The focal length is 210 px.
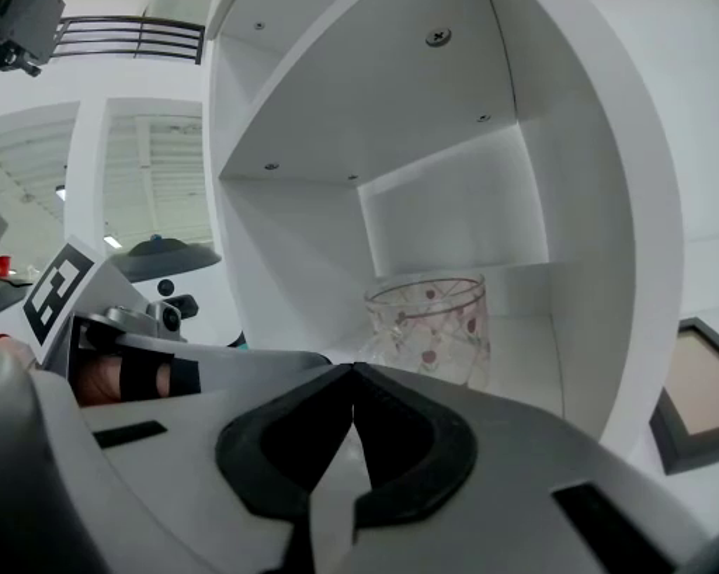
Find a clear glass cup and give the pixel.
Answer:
(431, 323)

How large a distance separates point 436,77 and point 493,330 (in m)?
0.264

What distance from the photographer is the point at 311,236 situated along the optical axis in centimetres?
27.5

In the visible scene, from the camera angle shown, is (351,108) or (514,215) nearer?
(351,108)

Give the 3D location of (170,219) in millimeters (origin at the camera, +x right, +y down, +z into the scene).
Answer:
(-3546, -1170, 3043)

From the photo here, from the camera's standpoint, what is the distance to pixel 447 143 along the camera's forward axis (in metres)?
0.219

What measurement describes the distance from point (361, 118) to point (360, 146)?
52 mm

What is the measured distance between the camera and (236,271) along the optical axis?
20.3 centimetres

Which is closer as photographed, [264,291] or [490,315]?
[264,291]

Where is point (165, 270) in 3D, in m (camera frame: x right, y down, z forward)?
(-0.634, -0.038, 0.546)

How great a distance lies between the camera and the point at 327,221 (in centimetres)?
29.7

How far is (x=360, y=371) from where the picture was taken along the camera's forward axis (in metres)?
0.101

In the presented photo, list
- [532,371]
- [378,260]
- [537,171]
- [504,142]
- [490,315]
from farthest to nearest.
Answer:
[378,260], [490,315], [504,142], [537,171], [532,371]

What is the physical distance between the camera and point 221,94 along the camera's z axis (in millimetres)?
167

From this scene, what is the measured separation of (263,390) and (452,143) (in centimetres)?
30.6

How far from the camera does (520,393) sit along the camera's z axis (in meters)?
0.134

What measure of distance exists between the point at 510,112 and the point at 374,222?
262 mm

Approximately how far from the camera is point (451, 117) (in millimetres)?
158
